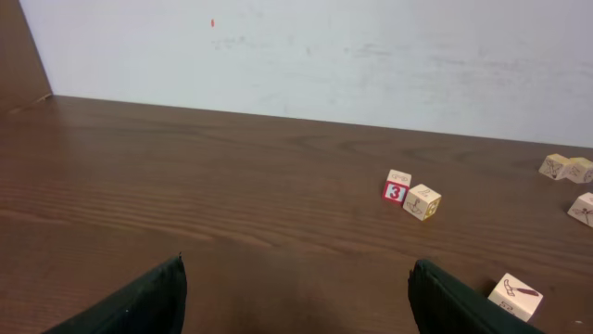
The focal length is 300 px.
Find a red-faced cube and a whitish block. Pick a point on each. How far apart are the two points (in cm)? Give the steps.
Red-faced cube: pixel (398, 179), depth ≈ 39.5 cm
Whitish block: pixel (513, 296), depth ≈ 25.3 cm
Difference in the image plane ≈ 10.7 cm
Depth difference = 39.5 - 25.3 = 14.2 cm
Total distance = sqrt(difference in the image plane^2 + depth difference^2) = sqrt(10.7^2 + 14.2^2) = 17.8 cm
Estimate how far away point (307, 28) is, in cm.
52.2
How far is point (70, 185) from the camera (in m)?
0.386
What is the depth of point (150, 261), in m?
0.295
